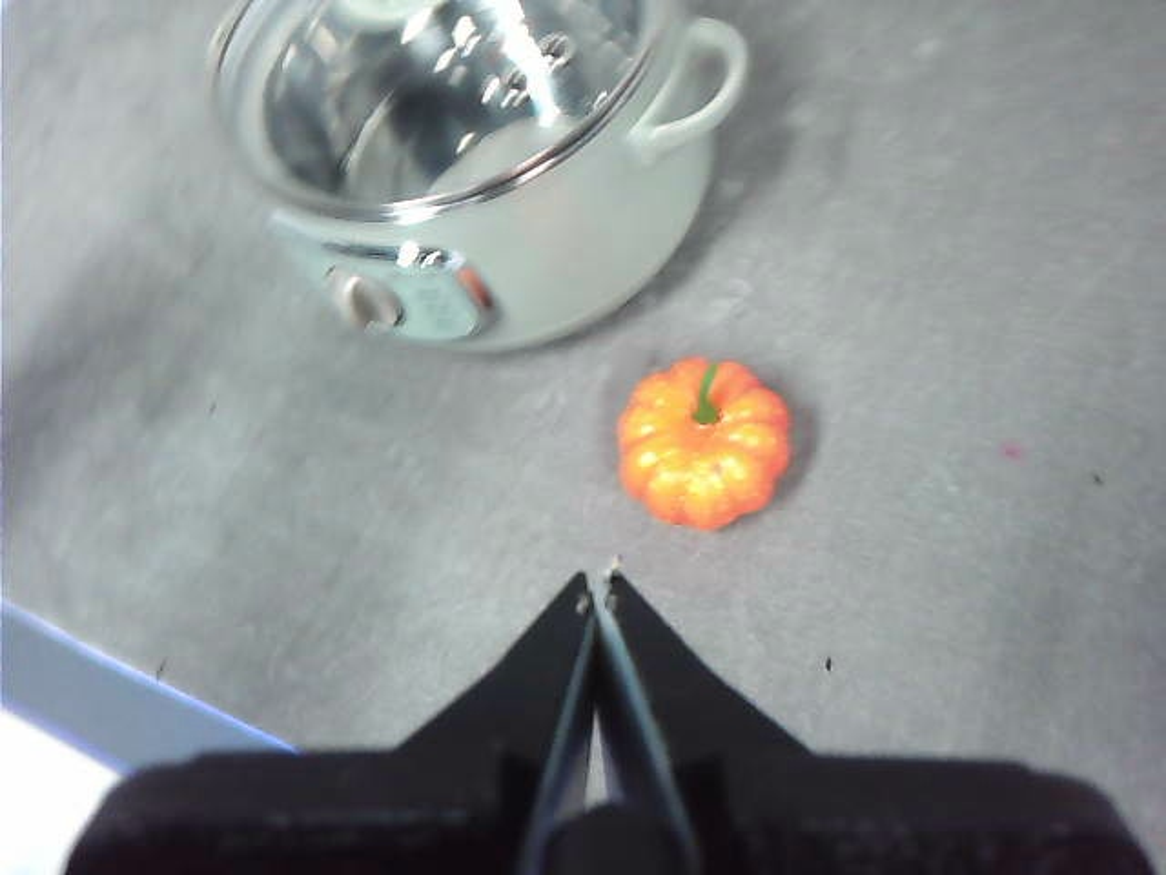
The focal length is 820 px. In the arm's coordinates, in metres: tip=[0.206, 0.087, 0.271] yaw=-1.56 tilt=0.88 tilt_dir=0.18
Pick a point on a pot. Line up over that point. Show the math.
Pot: at (500, 195)
Going straight down, the gripper lands at: (708, 775)
Offset right in the picture ≈ -0.068 m
Offset up in the picture ≈ 0.218 m
Picture right, in the arm's axes = (cos(yaw), sin(yaw)) = (cos(-1.56), sin(-1.56)) = (0.011, -1.000)
Picture up, in the arm's axes = (-sin(yaw), cos(yaw)) = (1.000, 0.011)
Move = offset right × picture right + offset up × picture up = -0.068 × (0.011, -1.000) + 0.218 × (1.000, 0.011) = (0.217, 0.070) m
Goal = tip + move = (0.206, 0.087) + (0.217, 0.070) = (0.423, 0.157) m
Length of the move = √(0.217² + 0.070²) = 0.228 m
Lined up before moving (within 0.02 m)? 0.228 ≥ 0.02, so no
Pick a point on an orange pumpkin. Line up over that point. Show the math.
Orange pumpkin: at (702, 427)
Going straight down, the gripper lands at: (708, 775)
Offset right in the picture ≈ 0.010 m
Offset up in the picture ≈ 0.142 m
Picture right, in the arm's axes = (cos(yaw), sin(yaw)) = (cos(-1.56), sin(-1.56)) = (0.011, -1.000)
Picture up, in the arm's axes = (-sin(yaw), cos(yaw)) = (1.000, 0.011)
Move = offset right × picture right + offset up × picture up = 0.010 × (0.011, -1.000) + 0.142 × (1.000, 0.011) = (0.142, -0.008) m
Goal = tip + move = (0.206, 0.087) + (0.142, -0.008) = (0.348, 0.079) m
Length of the move = √(0.142² + (-0.008)²) = 0.142 m
Lined up before moving (within 0.02 m)? 0.142 ≥ 0.02, so no
